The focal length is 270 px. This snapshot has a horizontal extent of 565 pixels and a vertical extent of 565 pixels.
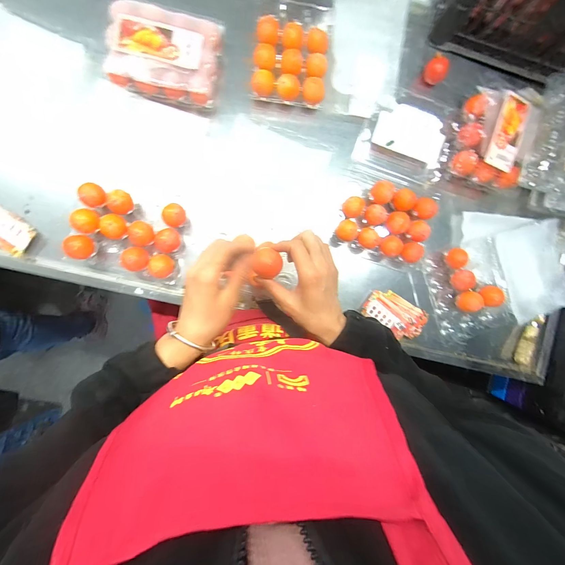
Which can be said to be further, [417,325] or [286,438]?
[417,325]

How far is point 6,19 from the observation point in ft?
1.523

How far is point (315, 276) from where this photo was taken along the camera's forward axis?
33.9cm

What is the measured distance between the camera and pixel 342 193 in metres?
0.546

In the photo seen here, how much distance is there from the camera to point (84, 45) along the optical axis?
48.9 centimetres

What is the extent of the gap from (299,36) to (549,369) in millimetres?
855

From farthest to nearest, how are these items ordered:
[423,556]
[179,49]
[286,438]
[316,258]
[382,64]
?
1. [382,64]
2. [179,49]
3. [316,258]
4. [286,438]
5. [423,556]

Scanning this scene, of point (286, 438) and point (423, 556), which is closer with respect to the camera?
point (423, 556)

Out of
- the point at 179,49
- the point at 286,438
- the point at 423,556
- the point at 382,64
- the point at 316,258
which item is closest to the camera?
the point at 423,556

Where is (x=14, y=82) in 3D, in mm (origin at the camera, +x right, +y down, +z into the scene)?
(-461, -344, 470)

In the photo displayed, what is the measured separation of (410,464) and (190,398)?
0.163 meters

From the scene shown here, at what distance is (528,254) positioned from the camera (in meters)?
0.576

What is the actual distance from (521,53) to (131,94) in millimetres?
753

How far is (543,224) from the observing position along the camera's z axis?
0.572 meters

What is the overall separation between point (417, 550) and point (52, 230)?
2.153ft

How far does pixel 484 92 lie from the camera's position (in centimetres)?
51.8

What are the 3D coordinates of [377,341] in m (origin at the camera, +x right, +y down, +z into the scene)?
(0.121, 0.076, 0.347)

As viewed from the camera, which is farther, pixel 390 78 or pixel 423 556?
pixel 390 78

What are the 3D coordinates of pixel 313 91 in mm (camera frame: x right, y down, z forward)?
(57, -355, 508)

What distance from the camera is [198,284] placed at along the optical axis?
12.64 inches

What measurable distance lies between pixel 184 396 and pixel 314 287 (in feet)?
0.622

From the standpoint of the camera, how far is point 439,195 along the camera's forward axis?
54.9 centimetres

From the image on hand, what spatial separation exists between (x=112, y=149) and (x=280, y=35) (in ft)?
1.244
